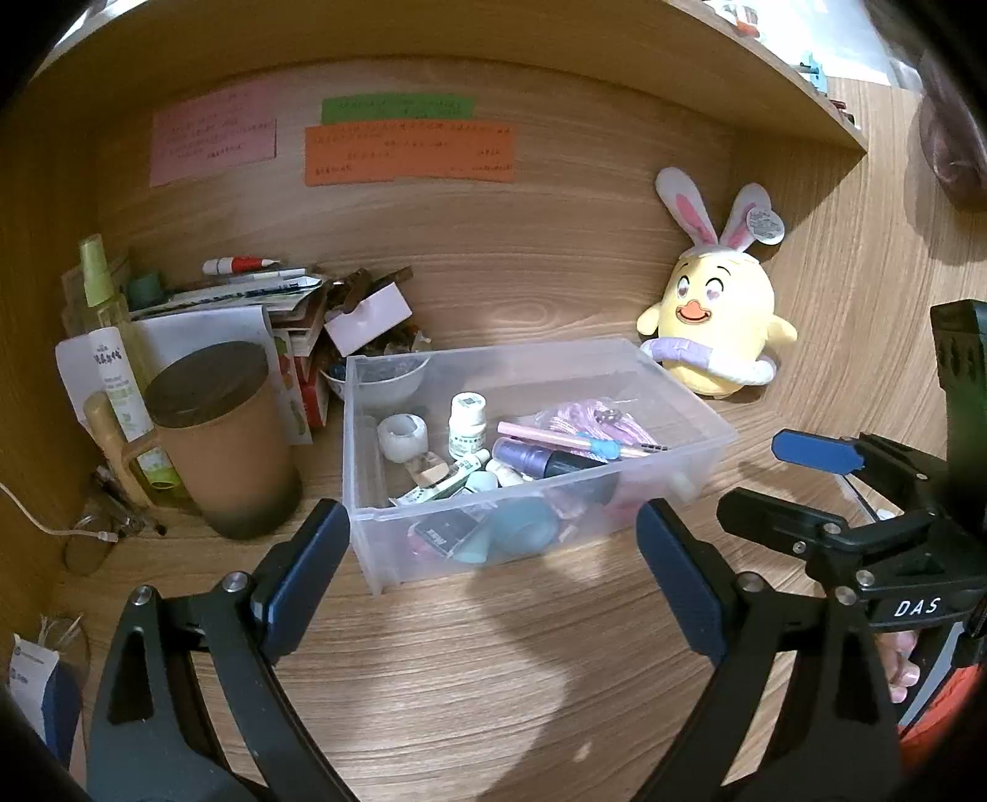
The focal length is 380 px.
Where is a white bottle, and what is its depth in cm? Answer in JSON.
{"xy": [467, 425], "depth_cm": 28.1}
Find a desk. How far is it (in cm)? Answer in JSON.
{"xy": [494, 648], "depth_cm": 17.8}
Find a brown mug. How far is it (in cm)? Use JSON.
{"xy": [222, 438], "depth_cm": 17.2}
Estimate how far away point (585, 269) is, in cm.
42.3
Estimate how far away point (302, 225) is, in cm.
30.5
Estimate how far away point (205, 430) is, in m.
0.162
